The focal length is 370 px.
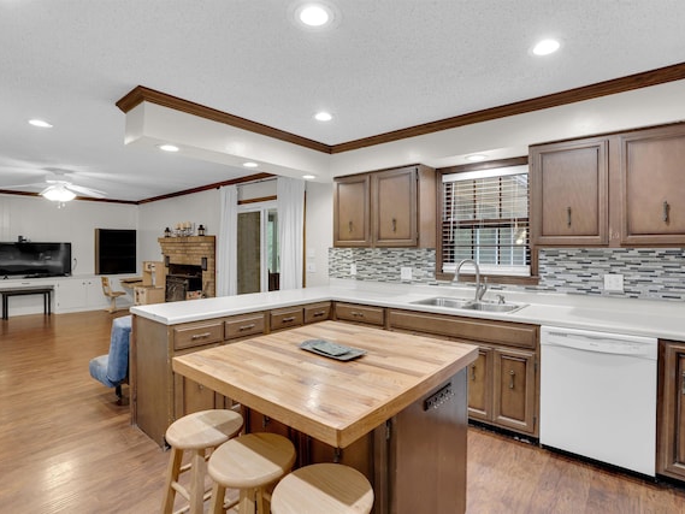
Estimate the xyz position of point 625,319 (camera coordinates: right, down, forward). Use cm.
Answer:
(185, 41, 232)

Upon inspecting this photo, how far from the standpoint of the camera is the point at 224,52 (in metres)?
2.12

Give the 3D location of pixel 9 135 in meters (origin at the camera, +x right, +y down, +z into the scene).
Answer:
(-3.31, -1.21, 3.82)

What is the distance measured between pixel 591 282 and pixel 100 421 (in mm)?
3982

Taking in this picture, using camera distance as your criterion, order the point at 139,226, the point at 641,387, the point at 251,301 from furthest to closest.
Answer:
the point at 139,226 → the point at 251,301 → the point at 641,387

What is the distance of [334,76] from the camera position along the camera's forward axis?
7.86 feet

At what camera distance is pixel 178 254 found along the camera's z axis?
7.13 metres

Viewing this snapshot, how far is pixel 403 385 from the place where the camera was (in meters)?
1.25

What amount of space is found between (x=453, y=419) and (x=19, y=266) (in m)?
9.23

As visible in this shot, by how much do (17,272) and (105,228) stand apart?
1804mm

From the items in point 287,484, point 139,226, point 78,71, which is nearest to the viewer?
point 287,484

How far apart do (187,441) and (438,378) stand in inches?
42.5

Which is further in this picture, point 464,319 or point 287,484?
point 464,319

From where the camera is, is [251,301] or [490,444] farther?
[251,301]

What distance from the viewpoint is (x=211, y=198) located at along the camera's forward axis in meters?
6.60

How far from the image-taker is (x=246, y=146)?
129 inches

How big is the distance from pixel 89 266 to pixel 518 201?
9200mm

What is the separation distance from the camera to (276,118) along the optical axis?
3.18 m

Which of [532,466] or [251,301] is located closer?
[532,466]

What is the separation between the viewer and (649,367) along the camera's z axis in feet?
6.59

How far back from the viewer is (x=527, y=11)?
66.7 inches

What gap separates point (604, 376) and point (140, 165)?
18.4ft

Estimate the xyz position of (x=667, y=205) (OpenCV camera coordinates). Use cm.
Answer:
(200, -32, 218)
